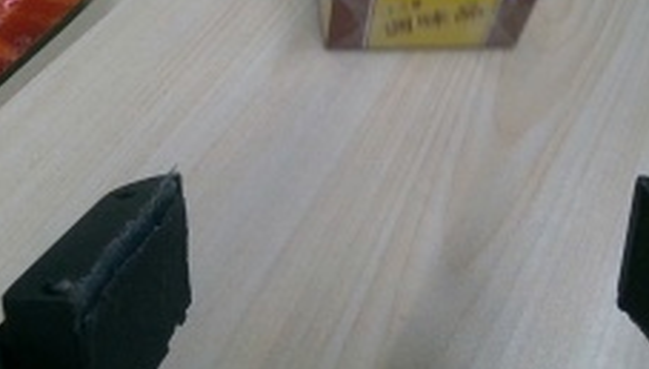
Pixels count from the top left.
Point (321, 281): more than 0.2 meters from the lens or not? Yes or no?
no

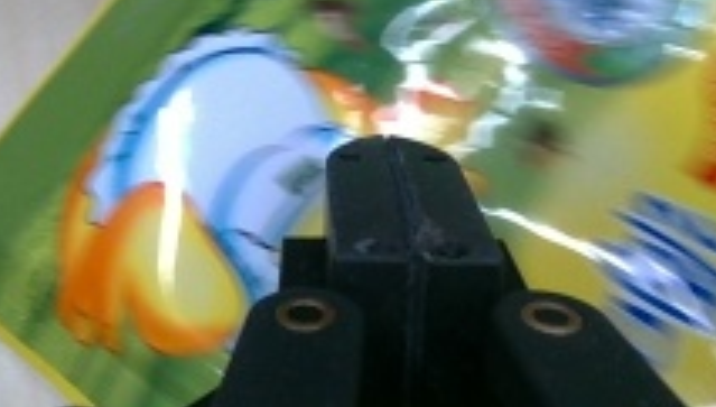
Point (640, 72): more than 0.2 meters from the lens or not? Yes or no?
no

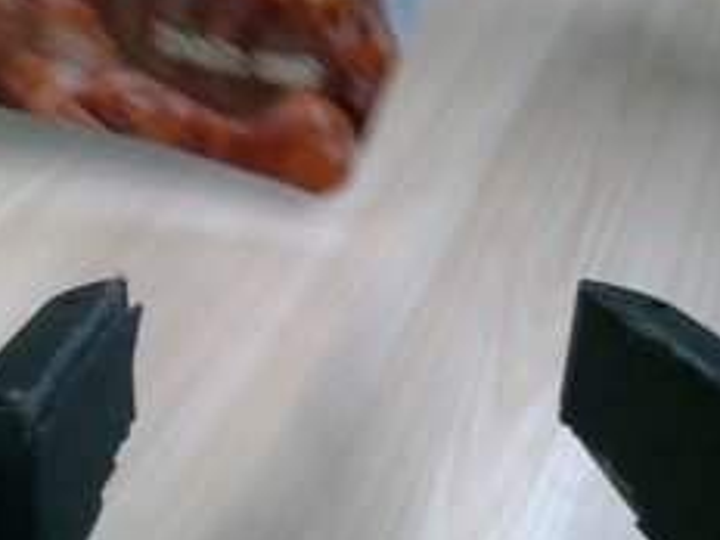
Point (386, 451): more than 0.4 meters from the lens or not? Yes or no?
no

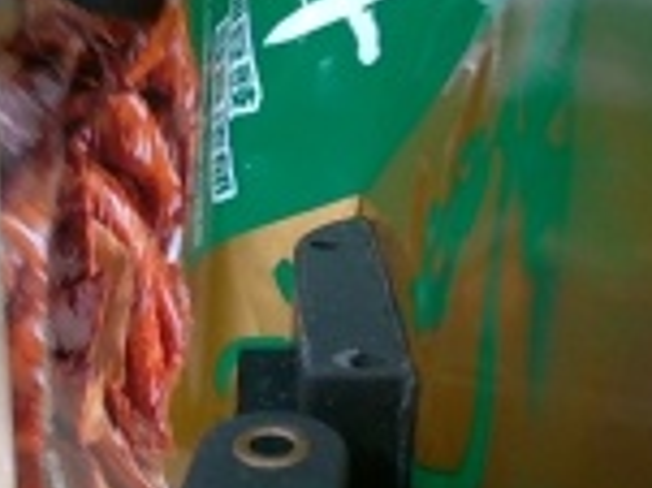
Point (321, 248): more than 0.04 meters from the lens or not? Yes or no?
yes

